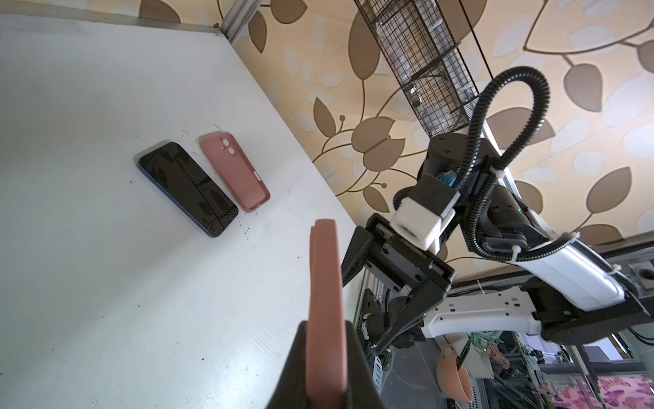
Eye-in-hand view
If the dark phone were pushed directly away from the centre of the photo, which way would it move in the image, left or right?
left

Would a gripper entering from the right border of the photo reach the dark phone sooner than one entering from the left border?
no

